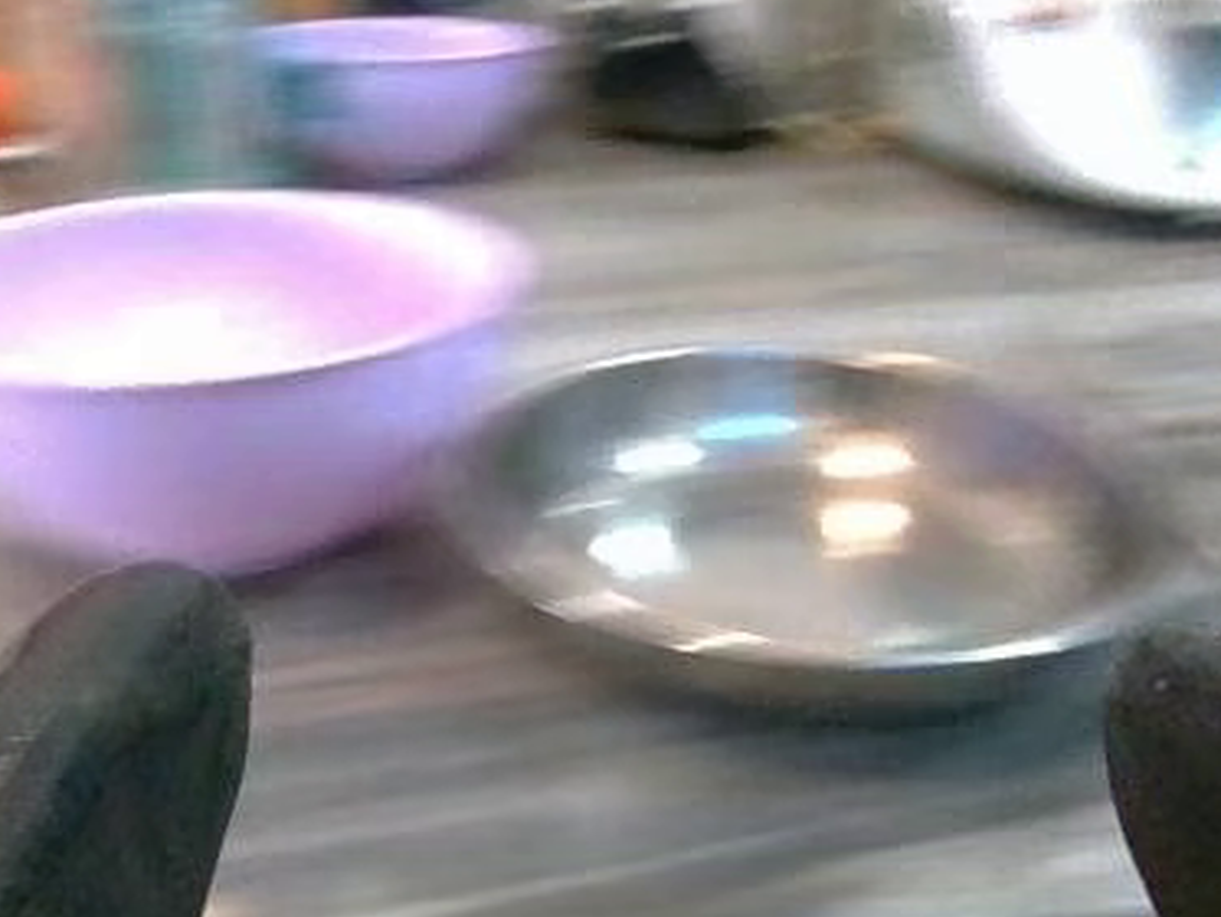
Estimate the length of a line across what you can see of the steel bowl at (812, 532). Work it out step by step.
Actual size ≈ 15.2 cm
Opposite edges: (439, 516), (1175, 548)
Size in the image = √((1175 − 439)² + (548 − 516)²) = 737 px
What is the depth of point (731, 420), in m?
0.348
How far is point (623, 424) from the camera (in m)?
0.338
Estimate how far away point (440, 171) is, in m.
0.665
